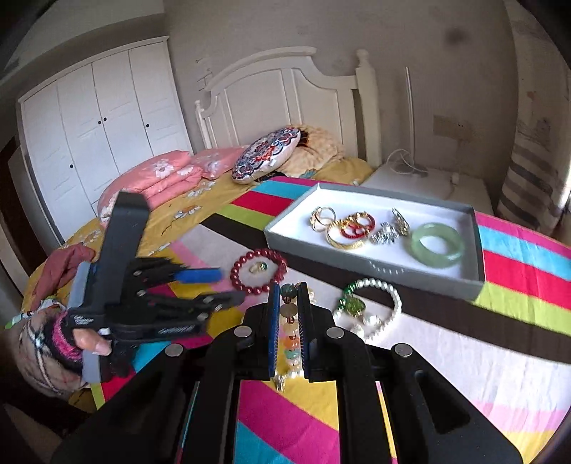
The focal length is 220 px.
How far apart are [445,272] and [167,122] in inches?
99.35

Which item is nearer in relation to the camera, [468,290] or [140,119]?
[468,290]

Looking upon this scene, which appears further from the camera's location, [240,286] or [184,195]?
[184,195]

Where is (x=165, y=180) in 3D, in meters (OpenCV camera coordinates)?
(-0.716, -0.324, 1.123)

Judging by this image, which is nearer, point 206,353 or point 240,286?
point 206,353

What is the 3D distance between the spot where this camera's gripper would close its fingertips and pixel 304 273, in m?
0.145

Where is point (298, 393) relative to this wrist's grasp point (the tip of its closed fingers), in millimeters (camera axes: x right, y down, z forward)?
(8, 97, 24)

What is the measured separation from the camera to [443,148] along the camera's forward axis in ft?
2.455

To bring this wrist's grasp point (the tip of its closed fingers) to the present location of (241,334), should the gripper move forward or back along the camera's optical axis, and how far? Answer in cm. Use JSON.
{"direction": "back", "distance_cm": 5.1}

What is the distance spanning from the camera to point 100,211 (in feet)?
2.926

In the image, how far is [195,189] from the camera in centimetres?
119.9

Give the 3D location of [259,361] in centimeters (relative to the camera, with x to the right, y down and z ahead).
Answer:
(-1.0, 4.5, 7.0)

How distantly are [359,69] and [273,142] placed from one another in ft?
1.759

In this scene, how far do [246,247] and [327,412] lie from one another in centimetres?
26.1

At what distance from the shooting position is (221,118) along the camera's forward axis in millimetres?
1535

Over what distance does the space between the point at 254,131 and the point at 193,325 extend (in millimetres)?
1492

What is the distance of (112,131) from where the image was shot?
1.435 meters

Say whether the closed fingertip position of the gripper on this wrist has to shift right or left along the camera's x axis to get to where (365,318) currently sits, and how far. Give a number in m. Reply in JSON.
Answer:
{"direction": "right", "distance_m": 0.075}

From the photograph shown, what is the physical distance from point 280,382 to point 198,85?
7.218 feet

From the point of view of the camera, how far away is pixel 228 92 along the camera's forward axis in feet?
4.338

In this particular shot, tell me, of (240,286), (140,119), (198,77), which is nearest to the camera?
(240,286)

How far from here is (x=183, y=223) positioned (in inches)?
32.72

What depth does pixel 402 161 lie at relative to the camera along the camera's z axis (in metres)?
0.877

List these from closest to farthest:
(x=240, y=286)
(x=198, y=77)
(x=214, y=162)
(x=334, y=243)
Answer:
(x=240, y=286) → (x=334, y=243) → (x=214, y=162) → (x=198, y=77)

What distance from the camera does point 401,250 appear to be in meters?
0.265

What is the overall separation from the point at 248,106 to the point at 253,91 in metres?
0.125

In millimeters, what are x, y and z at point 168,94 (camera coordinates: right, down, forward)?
(-1260, -1506, 1724)
